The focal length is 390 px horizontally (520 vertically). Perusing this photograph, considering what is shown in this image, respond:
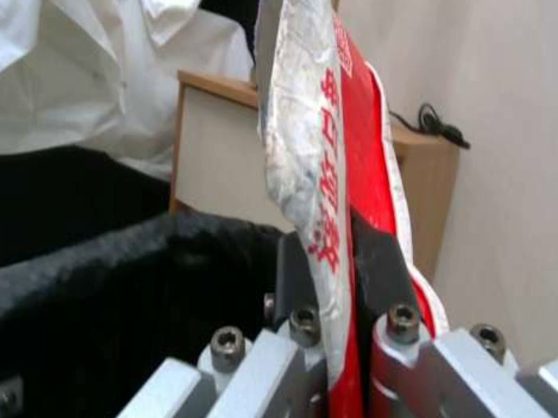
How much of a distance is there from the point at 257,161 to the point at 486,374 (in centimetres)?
50.7

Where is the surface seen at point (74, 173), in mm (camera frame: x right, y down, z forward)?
(-326, -42, 631)

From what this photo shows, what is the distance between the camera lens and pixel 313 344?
9.5 cm

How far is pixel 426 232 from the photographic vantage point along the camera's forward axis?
61.8 centimetres

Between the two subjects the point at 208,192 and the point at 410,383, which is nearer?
the point at 410,383

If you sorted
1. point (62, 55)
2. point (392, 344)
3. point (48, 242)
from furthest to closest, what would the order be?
point (48, 242) > point (62, 55) > point (392, 344)

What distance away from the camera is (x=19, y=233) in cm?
58.2

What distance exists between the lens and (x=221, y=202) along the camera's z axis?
2.017ft

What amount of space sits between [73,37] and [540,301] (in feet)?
2.534

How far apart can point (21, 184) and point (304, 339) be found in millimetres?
611

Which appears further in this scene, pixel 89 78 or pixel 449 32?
pixel 449 32

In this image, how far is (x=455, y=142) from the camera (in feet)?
2.041

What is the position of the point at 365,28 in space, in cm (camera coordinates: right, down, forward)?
(18.3, -28.5, 81.1)

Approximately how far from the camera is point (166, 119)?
725 millimetres

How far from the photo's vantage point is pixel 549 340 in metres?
0.642

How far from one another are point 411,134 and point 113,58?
0.428m

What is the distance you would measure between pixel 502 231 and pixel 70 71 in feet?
2.311

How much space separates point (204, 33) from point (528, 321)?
29.20 inches

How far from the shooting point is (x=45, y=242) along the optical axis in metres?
0.617

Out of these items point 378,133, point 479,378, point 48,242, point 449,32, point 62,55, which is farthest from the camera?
point 449,32

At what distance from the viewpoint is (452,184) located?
70.0cm

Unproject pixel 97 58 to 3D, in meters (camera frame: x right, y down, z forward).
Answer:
(-0.227, -0.142, 0.499)

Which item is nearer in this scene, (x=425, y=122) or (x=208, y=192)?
(x=208, y=192)
